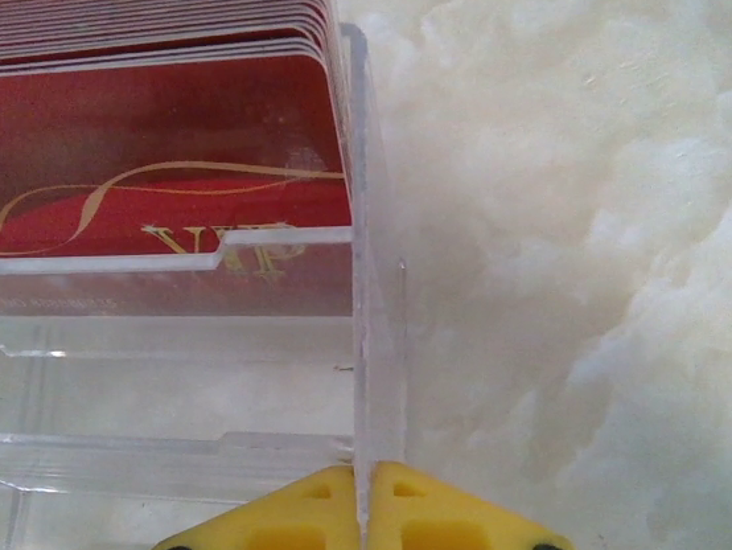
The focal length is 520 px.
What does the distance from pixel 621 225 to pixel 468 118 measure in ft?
0.163

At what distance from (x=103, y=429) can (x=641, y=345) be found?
144 millimetres

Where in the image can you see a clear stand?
(374, 237)

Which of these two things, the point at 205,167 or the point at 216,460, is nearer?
the point at 205,167

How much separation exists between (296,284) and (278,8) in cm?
5.8

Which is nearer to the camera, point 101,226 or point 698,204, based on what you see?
point 101,226

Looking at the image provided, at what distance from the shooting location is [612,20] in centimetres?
14.7

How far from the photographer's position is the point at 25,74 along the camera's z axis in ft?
0.228

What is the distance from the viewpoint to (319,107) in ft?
0.239

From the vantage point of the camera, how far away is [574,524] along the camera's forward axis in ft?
0.396

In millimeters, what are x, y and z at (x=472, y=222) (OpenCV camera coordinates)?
(28, -14, 140)

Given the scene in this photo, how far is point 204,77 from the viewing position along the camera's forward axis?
0.226 ft

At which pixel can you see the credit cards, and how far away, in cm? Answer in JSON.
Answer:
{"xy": [143, 146], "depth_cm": 7.8}

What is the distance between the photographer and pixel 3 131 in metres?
0.077

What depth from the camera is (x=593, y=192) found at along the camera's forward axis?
5.41 inches

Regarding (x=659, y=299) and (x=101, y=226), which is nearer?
(x=101, y=226)

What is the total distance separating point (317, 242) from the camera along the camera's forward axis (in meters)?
0.098

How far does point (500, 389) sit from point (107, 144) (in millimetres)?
101

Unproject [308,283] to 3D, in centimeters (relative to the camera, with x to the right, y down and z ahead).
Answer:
(-1.2, 0.2, 11.3)
